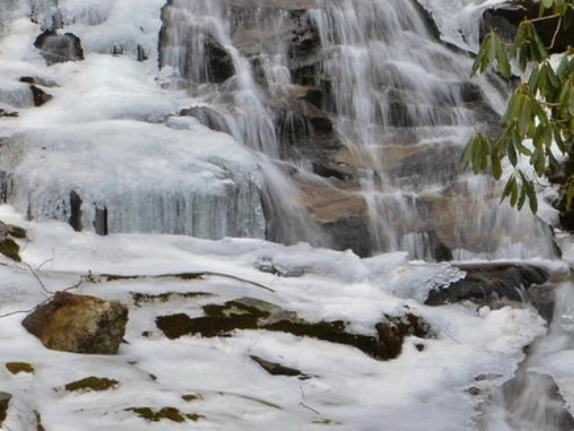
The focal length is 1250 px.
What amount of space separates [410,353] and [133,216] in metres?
2.80

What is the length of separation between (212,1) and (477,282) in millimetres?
5569

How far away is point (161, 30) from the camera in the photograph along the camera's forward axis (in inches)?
536

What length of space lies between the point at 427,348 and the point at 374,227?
2.16m

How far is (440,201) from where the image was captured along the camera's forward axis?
1179 cm

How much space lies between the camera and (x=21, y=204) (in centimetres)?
1081

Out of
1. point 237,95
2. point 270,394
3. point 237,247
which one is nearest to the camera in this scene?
point 270,394

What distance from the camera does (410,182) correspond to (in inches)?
475

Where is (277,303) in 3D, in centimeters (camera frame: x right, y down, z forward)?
(-7, 66, 961)

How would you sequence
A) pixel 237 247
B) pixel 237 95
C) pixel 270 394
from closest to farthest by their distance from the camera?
pixel 270 394 < pixel 237 247 < pixel 237 95

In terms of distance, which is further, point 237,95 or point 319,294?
point 237,95

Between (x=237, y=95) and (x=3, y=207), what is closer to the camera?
(x=3, y=207)

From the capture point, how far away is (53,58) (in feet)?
42.4

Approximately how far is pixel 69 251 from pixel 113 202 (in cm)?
69

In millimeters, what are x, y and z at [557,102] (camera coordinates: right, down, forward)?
(1300, -540, 5901)

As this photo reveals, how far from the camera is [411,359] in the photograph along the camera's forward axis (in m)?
9.32

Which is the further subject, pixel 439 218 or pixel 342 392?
pixel 439 218

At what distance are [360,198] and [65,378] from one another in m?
4.21

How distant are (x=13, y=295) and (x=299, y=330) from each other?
205cm

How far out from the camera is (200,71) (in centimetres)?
1321

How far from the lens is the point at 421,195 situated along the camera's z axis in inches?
468

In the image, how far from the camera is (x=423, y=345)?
9.52m

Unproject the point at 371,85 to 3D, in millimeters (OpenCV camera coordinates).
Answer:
(908, -1396, 13337)
